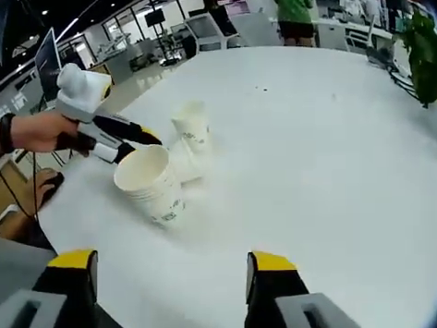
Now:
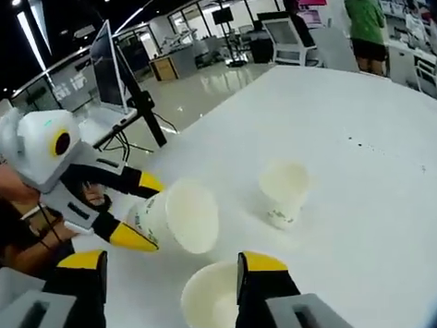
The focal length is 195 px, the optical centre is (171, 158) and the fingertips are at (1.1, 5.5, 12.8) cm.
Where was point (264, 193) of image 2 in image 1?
[177, 120]
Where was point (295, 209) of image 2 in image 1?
[202, 129]
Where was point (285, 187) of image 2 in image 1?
[189, 112]
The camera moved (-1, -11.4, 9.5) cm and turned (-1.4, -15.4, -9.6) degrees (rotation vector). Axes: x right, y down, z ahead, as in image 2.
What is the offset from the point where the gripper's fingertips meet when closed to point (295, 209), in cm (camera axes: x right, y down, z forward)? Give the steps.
In image 1: (202, 129)
Lens distortion: too large to triangulate
Depth ≈ 21.9 cm
Right of the camera ≈ 16.8 cm
Down from the camera ≈ 6.9 cm
Offset = (right, down, depth) - fingertips = (16.8, 6.9, 21.9) - (1.1, 5.5, 12.8) = (15.7, 1.4, 9.1) cm
Would the fingertips close on that exact spot? no
